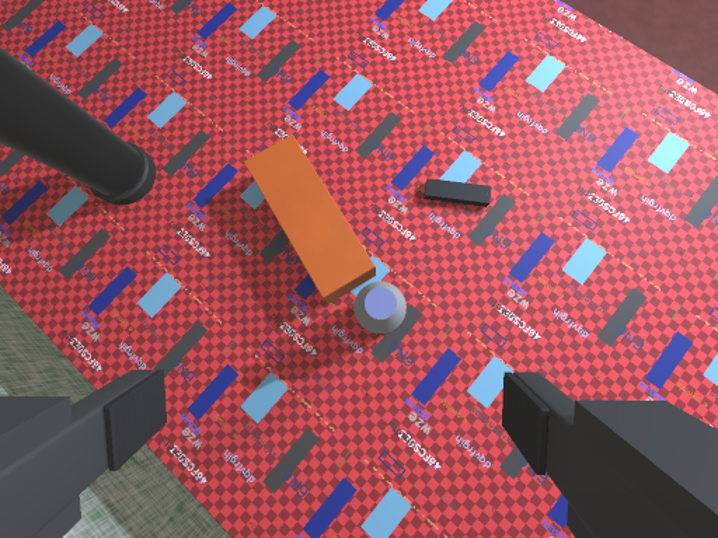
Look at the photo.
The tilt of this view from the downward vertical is 12 degrees.
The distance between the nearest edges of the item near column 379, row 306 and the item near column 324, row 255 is 1.7 cm.
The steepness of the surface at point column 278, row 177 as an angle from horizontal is 0 degrees.
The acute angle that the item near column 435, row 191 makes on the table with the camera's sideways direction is 9 degrees.
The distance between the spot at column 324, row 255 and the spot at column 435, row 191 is 17.7 cm.
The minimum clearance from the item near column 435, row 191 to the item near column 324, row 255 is 11.2 cm.
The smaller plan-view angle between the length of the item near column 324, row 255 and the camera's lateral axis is 59 degrees.
